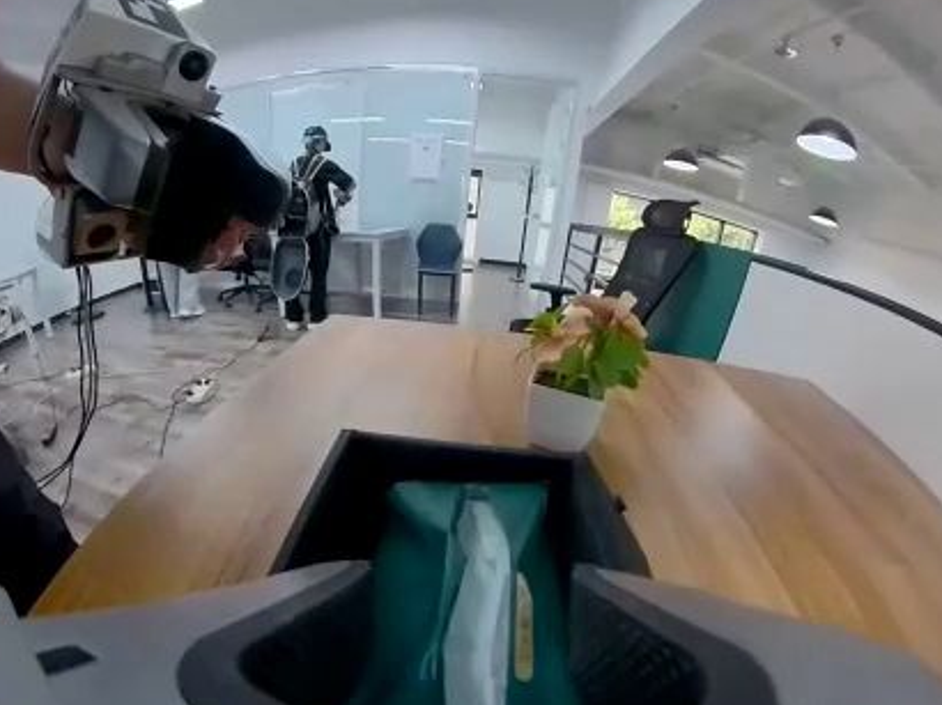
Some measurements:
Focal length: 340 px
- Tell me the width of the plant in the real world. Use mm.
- About 93 mm
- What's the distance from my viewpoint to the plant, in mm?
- About 274 mm
